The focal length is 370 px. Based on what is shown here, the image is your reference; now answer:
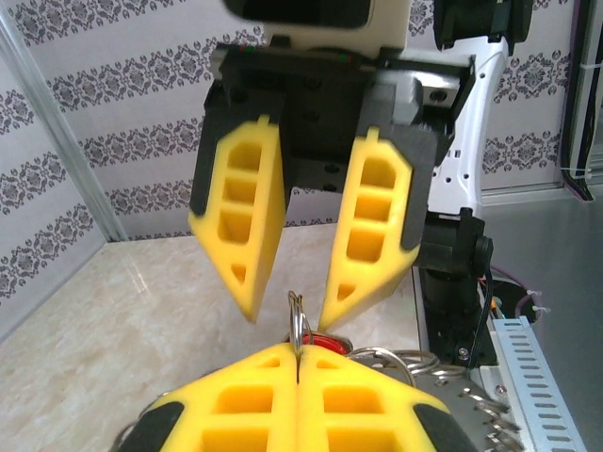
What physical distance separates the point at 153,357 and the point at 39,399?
0.163 m

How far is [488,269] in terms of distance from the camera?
16.48 inches

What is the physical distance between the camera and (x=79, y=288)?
748 mm

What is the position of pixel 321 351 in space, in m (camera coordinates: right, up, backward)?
(0.006, -0.029, -0.086)

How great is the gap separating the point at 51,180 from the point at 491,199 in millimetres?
924

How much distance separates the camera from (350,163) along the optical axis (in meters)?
0.118

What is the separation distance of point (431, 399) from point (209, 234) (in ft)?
0.260

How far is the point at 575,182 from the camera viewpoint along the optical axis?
0.647 meters

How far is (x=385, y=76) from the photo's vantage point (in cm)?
12.7

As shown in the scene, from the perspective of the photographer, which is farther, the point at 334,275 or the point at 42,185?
the point at 42,185

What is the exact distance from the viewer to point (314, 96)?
0.135 metres

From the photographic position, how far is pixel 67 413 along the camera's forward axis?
482mm

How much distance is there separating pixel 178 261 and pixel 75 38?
0.484m

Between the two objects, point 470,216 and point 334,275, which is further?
point 470,216

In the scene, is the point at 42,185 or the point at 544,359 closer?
the point at 544,359

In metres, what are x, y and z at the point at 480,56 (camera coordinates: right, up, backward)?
(0.198, 0.184, -0.391)

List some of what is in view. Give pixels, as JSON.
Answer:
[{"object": "small ring", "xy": [295, 319]}]

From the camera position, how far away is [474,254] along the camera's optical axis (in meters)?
0.400
